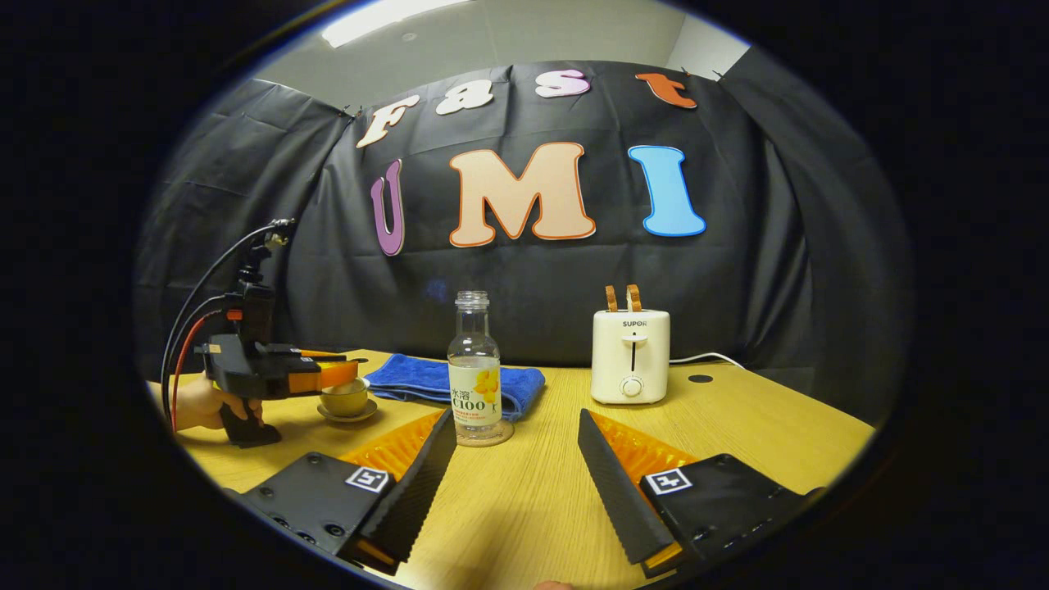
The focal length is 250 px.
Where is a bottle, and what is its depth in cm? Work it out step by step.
Position in the image: (475, 379)
Endpoints: (448, 370), (499, 365)
Size in pixels = √((499 − 448)² + (370 − 365)²) = 51 px
Physical size ≈ 6.0 cm
Distance from the camera = focal length × physical size ÷ size in pixels = 250 × 6.0 ÷ 51 = 29.4 cm
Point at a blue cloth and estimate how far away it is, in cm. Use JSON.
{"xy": [410, 378], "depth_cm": 43.3}
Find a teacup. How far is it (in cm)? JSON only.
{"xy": [344, 398], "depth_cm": 24.4}
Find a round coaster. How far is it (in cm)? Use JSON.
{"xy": [504, 424], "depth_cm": 31.0}
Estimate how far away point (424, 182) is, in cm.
59.1
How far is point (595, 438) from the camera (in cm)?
10.7
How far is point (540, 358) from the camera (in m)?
0.627
